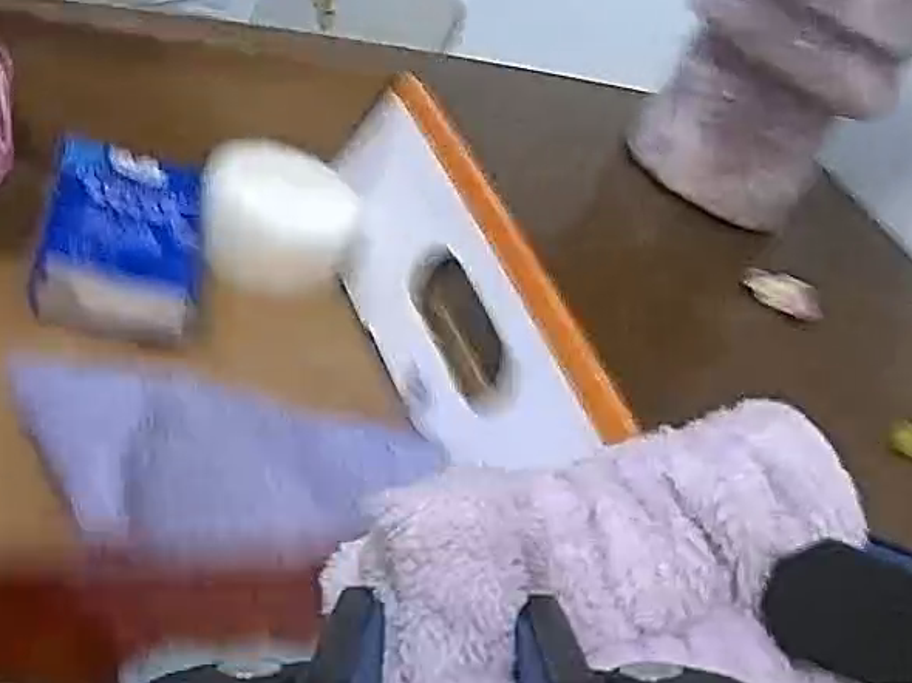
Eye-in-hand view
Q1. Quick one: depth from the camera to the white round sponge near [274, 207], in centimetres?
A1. About 41.0 centimetres.

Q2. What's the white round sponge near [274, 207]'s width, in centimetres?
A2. About 5.8 centimetres.

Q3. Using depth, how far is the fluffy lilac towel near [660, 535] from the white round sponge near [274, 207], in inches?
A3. About 10.6 inches.

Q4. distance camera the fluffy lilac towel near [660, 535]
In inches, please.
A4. About 6.7 inches.

